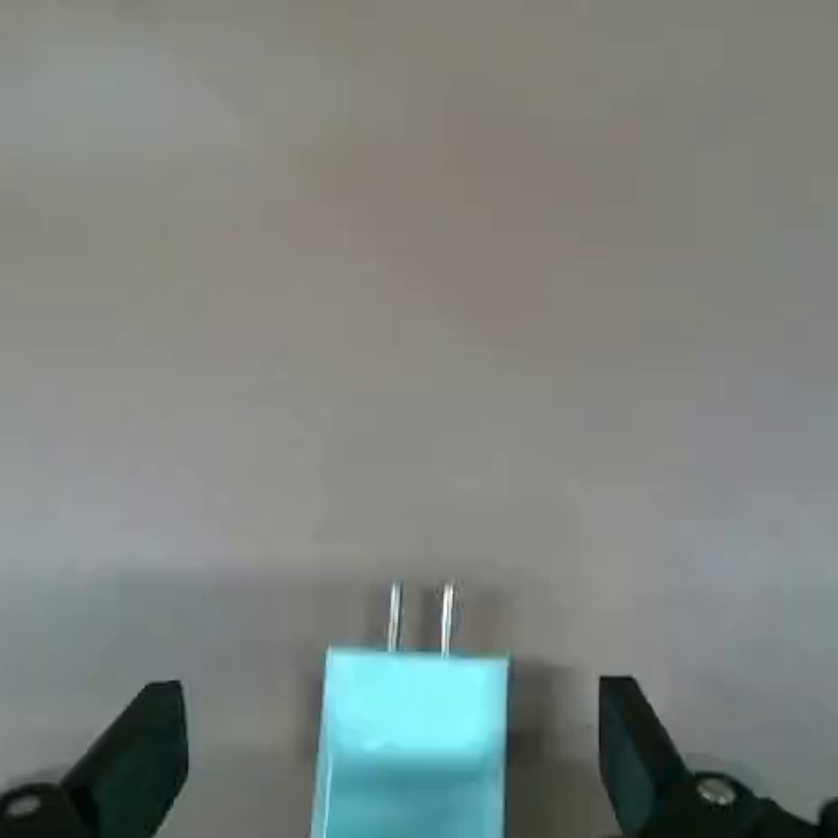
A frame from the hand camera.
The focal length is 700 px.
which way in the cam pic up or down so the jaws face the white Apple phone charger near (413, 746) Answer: Down.
